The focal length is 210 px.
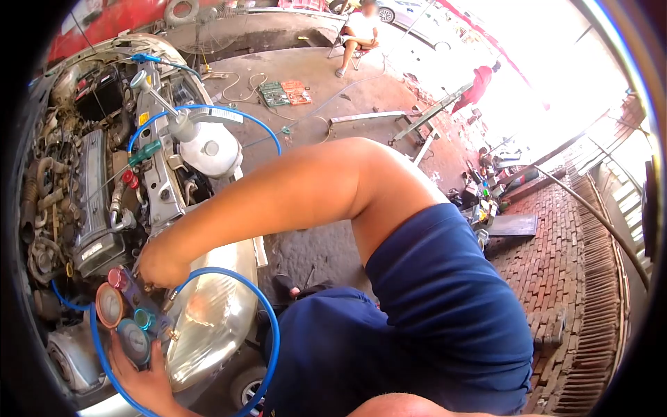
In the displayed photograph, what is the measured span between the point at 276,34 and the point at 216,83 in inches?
74.77

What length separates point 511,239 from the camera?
7.065 ft

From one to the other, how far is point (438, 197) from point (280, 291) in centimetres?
140.2

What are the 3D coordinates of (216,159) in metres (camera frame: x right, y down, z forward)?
(-0.335, -0.140, 0.541)

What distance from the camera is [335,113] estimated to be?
2172 millimetres

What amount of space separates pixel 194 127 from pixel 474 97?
2.578 metres

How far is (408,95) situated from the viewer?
2.948 meters

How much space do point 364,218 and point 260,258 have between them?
18.85 inches

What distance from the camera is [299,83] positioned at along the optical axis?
2.232m

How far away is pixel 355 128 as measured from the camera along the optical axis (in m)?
2.228

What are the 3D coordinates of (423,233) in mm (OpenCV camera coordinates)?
(76, 21, 166)

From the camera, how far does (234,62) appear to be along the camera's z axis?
198.6 centimetres

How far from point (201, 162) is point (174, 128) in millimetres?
141

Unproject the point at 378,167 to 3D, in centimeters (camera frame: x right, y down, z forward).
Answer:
(4.3, -3.8, 19.5)

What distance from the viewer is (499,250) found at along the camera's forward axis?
88.12 inches

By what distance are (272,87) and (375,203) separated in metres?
2.404

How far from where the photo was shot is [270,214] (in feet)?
0.670

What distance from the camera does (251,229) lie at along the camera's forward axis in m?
0.211
